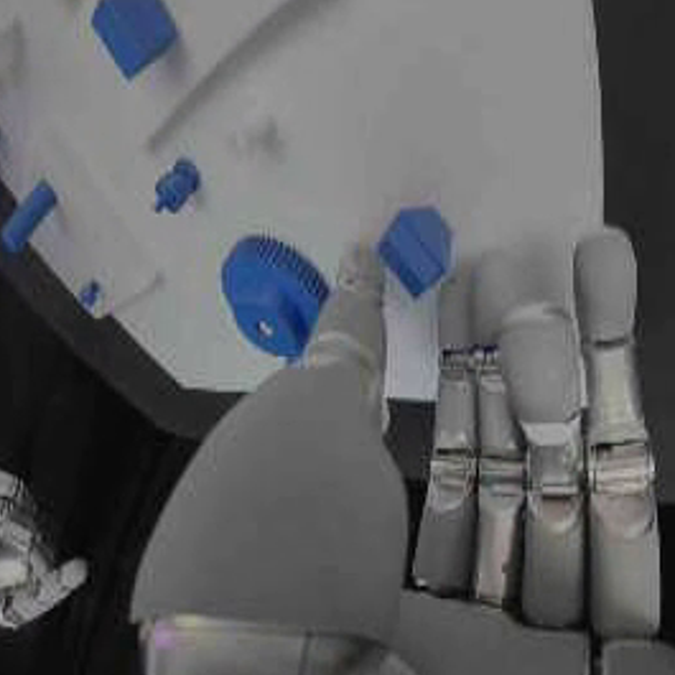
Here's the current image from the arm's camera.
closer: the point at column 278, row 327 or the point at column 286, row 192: the point at column 286, row 192
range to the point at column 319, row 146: 12 centimetres
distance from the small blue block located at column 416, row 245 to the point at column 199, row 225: 11 centimetres
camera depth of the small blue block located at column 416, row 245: 12 centimetres
